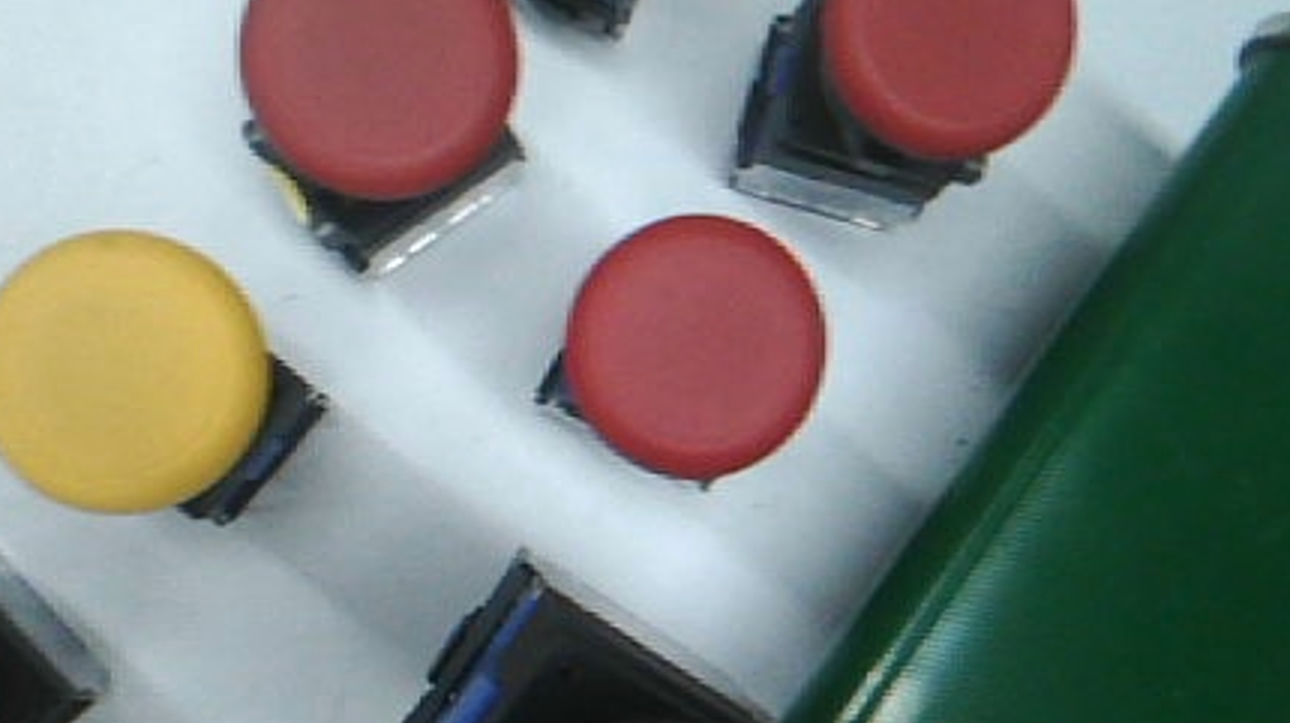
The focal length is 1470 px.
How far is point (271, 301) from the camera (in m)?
0.28
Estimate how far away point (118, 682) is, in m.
0.27
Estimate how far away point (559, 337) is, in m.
0.28
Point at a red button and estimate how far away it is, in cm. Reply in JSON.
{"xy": [376, 28], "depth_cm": 20.4}
